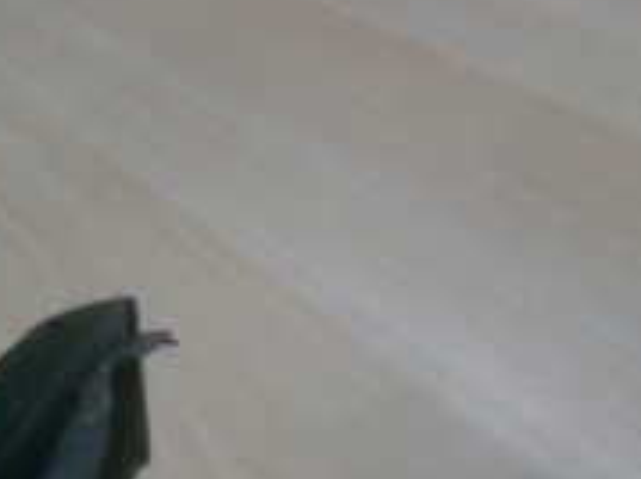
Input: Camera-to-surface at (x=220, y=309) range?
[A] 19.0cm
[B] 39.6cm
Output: A
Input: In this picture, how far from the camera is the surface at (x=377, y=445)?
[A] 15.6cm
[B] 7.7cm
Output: A
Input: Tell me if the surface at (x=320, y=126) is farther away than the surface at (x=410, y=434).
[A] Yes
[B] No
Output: A
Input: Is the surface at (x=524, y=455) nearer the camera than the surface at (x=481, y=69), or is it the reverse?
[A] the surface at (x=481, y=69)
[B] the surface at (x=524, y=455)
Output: B
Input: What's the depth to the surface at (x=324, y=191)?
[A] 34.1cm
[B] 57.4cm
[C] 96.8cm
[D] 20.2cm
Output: D
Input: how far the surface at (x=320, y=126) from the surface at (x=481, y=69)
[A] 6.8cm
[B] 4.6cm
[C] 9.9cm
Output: B
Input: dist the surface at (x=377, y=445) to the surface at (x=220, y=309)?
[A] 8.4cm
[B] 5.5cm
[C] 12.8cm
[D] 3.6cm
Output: B
